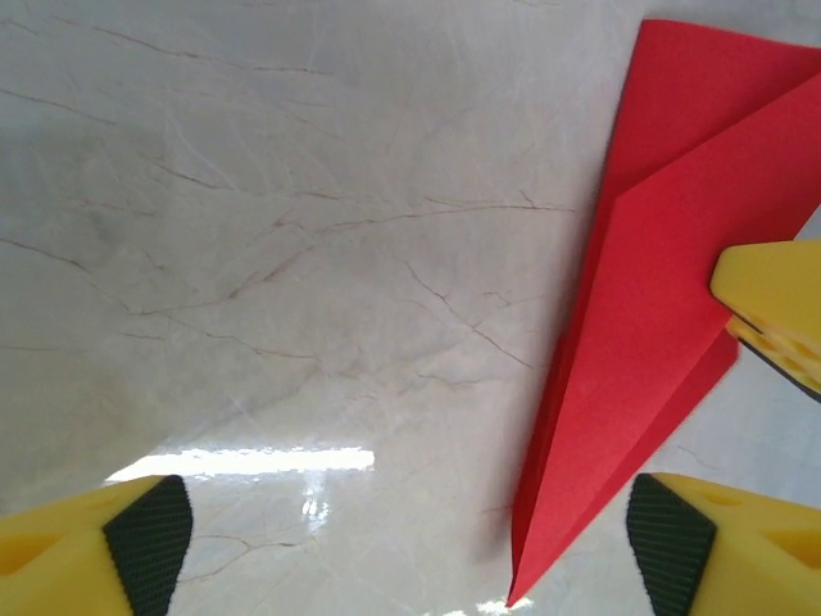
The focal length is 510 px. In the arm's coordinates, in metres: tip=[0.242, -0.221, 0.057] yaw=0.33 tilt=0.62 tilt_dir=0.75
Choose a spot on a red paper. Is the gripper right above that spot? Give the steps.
Red paper: pixel (713, 167)
Where the gripper would land: (317, 422)
Error right in the picture ≈ 0.126 m
Error up in the picture ≈ 0.063 m
Picture right, in the arm's axes = (cos(yaw), sin(yaw)) = (cos(0.33), sin(0.33)) = (0.946, 0.324)
Picture up, in the arm's axes = (-sin(yaw), cos(yaw)) = (-0.324, 0.946)
Move = error right × picture right + error up × picture up = 0.126 × (0.946, 0.324) + 0.063 × (-0.324, 0.946) = (0.099, 0.100) m
Goal = tip + move = (0.242, -0.221) + (0.099, 0.100) = (0.341, -0.121) m
Length of the move = √(0.099² + 0.100²) = 0.141 m
Lined up (within 0.02 m)? 0.141 ≥ 0.02, so no
